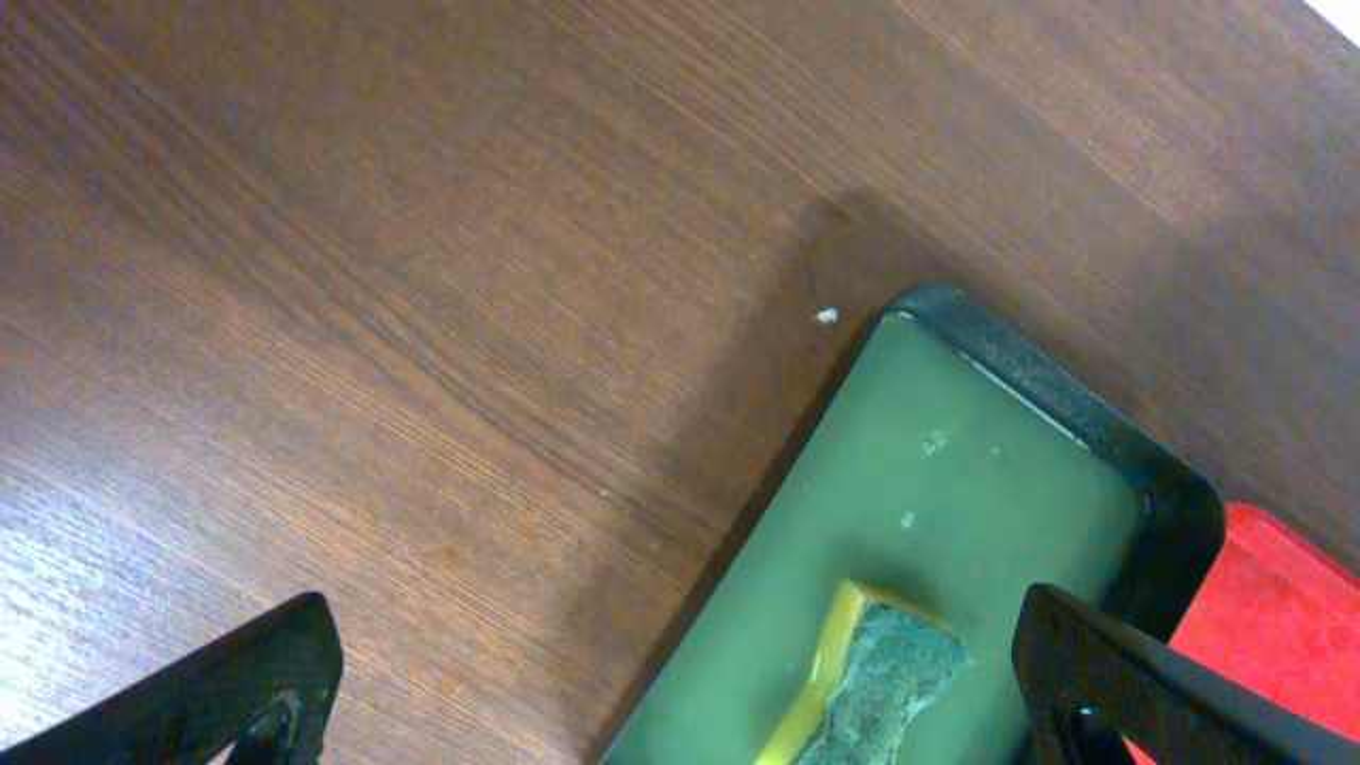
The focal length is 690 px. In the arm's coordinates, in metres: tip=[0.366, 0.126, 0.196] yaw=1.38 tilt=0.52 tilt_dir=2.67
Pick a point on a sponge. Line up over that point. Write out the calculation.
Sponge: pixel (889, 659)
Where the gripper would land: (604, 483)
Offset right in the image ≈ 0.119 m
Offset up in the image ≈ -0.073 m
Image right, in the arm's axes = (cos(yaw), sin(yaw)) = (cos(1.38), sin(1.38)) = (0.190, 0.982)
Image up, in the arm's axes = (-sin(yaw), cos(yaw)) = (-0.982, 0.190)
Move = offset right * image right + offset up * image up = 0.119 * (0.190, 0.982) + (-0.073) * (-0.982, 0.190) = (0.094, 0.103) m
New position = tip + move = (0.366, 0.126) + (0.094, 0.103) = (0.460, 0.229) m
Distance to move = sqrt(0.094^2 + 0.103^2) = 0.139 m
Lined up to begin with (within 0.02 m)? 0.139 >= 0.02, so no
